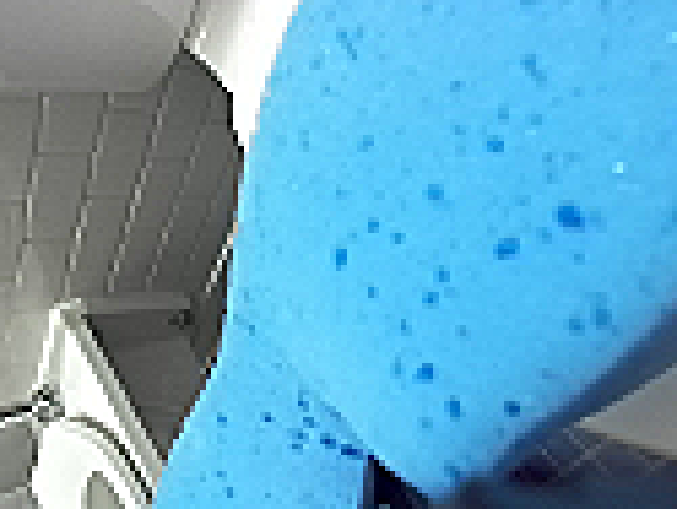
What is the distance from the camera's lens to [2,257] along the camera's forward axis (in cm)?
72.3

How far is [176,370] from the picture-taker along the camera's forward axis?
1.04 m

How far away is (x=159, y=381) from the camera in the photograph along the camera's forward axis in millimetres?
1004

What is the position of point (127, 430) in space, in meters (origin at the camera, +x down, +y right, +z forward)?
(0.279, -0.334, 0.737)

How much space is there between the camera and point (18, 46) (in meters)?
0.41

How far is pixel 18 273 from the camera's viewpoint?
0.76 meters

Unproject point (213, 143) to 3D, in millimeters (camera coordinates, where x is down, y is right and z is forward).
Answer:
(-196, -220, 831)

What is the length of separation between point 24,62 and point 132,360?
0.73 meters

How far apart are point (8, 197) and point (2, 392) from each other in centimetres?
47.5

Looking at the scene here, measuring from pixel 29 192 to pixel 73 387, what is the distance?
1.230ft

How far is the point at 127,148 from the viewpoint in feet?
2.39

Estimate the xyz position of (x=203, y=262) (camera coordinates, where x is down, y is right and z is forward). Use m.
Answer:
(0.018, -0.298, 1.034)

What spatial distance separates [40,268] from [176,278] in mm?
281

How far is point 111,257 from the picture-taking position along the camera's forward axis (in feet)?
2.82

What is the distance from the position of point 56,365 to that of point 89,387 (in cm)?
14.9

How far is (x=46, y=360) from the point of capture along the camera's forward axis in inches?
36.32

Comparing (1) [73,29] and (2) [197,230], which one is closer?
(1) [73,29]

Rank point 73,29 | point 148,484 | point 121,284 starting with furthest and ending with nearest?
point 121,284
point 148,484
point 73,29

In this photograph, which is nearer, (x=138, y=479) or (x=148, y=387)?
(x=138, y=479)

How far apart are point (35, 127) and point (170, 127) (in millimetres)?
191

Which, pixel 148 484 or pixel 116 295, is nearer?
pixel 148 484

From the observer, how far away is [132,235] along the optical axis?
0.86 metres

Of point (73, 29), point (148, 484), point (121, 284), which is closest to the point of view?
point (73, 29)
